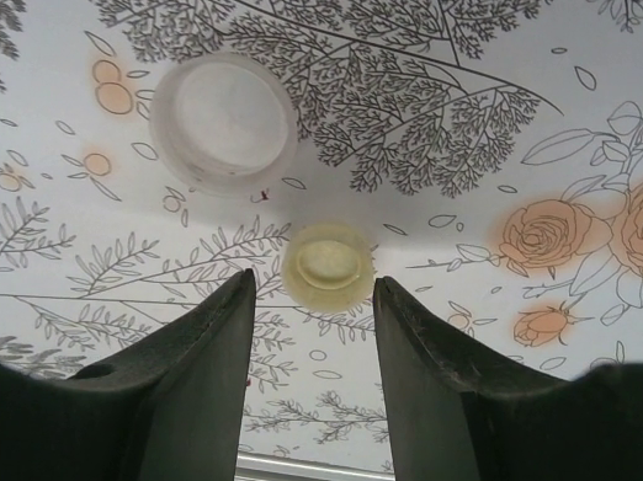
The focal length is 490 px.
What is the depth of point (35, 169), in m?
0.160
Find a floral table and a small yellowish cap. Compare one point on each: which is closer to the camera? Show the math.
Floral table: at (514, 27), depth ≈ 12.7 cm
Small yellowish cap: at (328, 261), depth ≈ 16.2 cm
Comparison: 12.7 < 16.2
Closer to the camera: floral table
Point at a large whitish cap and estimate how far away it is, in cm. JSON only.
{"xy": [222, 122], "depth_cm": 14.1}
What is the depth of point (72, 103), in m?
0.147
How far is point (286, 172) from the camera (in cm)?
15.3
